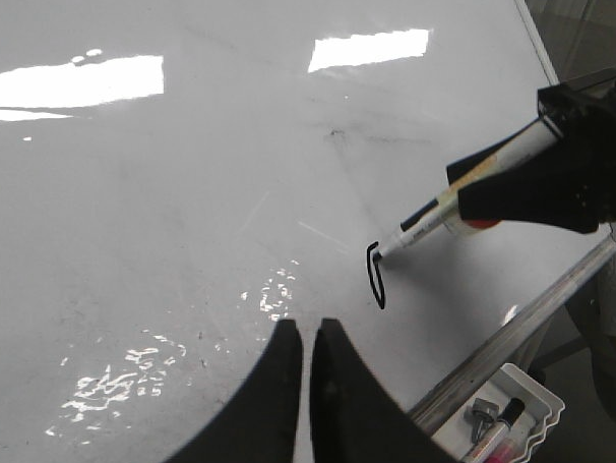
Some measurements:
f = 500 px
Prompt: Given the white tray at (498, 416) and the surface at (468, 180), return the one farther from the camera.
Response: The white tray at (498, 416)

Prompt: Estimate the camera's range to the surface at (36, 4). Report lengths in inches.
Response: 8.9 in

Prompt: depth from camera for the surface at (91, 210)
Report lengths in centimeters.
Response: 22.3 cm

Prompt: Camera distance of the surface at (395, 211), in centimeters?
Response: 34.5 cm

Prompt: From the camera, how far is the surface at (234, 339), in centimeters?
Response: 25.1 cm

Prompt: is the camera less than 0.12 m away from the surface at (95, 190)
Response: No

